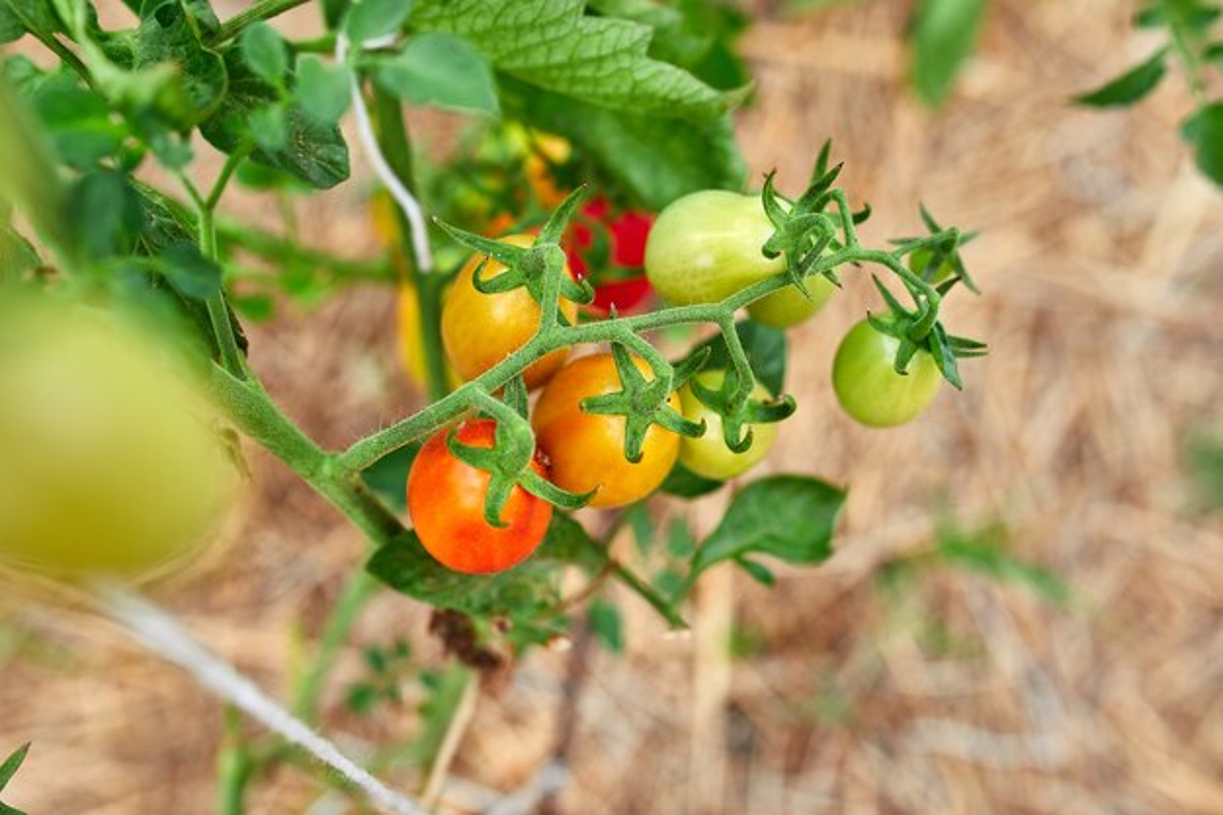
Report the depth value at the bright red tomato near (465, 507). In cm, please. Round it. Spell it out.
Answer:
Thirty-three centimetres
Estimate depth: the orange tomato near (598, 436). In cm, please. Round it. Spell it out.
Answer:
Thirty-four centimetres
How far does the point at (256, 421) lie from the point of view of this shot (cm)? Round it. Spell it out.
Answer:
Thirty-three centimetres
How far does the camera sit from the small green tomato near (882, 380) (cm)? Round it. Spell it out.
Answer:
Thirty-six centimetres
